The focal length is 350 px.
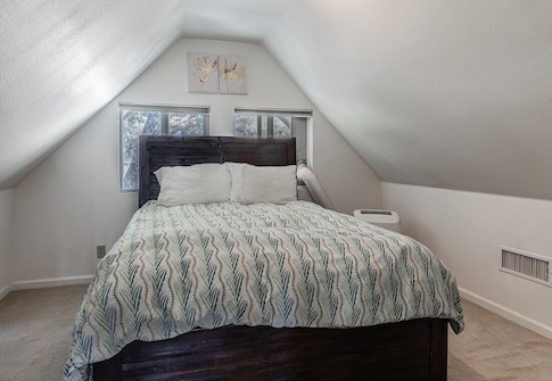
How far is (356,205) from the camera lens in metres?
3.99

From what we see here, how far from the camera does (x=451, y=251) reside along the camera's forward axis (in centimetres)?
312

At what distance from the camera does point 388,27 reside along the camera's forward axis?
2038mm

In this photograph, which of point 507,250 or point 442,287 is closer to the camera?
point 442,287

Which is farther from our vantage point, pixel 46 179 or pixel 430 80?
pixel 46 179

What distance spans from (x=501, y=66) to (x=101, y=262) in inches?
80.0

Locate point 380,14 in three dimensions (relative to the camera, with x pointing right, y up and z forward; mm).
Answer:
(606, 1024, 1997)

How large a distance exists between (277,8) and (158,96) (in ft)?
4.62

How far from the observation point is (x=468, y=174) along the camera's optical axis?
8.84 feet

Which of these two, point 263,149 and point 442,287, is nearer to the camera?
point 442,287

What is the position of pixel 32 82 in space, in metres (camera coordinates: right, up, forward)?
(-1.15, 0.51, 1.62)

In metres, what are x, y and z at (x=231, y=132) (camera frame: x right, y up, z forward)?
(-0.45, 0.60, 3.57)

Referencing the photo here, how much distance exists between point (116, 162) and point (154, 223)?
154 centimetres

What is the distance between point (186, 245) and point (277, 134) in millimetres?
2528

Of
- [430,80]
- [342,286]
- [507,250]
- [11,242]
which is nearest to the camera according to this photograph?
[342,286]

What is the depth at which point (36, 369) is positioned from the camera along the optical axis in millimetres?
1943

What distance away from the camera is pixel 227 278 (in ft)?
4.68

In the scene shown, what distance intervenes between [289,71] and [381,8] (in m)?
1.71

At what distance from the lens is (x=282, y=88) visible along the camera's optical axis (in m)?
3.70

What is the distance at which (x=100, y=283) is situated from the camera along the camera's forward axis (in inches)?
53.2

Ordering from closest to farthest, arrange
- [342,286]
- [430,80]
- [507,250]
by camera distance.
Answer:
[342,286]
[430,80]
[507,250]

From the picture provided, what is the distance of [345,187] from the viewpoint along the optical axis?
3953 mm

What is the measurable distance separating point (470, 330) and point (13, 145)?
3.12 m
